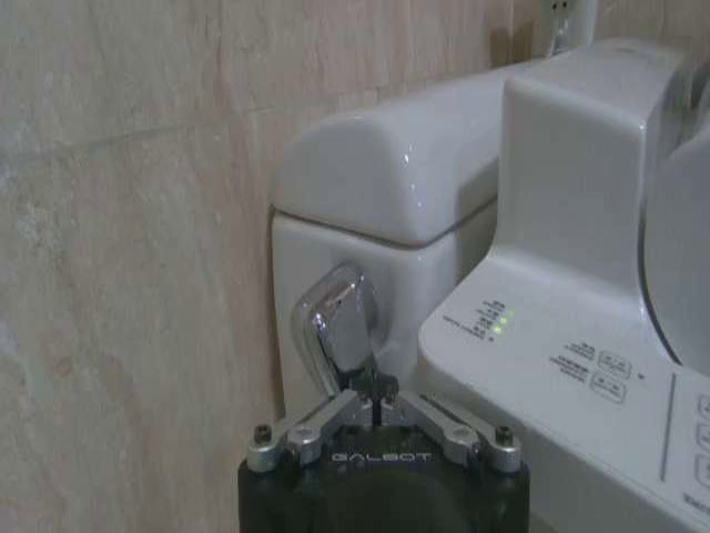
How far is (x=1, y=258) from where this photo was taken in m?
0.19

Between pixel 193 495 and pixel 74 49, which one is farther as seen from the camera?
pixel 193 495

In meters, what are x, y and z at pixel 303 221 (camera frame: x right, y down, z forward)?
(-0.042, -0.029, 0.270)

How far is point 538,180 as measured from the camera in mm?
179

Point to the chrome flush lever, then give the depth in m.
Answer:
(335, 327), 0.203 m

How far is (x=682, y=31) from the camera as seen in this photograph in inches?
23.35

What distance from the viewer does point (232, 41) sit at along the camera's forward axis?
0.28 m

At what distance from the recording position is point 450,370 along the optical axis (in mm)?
146

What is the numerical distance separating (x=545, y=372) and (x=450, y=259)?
0.307 ft

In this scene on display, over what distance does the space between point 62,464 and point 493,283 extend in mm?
260

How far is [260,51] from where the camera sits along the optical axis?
0.29 metres

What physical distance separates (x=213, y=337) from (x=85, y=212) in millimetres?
104

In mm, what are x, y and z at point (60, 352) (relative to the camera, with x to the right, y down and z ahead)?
(-175, 35, 210)

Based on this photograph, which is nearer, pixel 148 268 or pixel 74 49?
pixel 74 49

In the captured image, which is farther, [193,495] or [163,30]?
[193,495]

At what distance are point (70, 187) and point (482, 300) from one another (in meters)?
0.24

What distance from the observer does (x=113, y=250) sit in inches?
8.91

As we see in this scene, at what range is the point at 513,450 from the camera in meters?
0.12
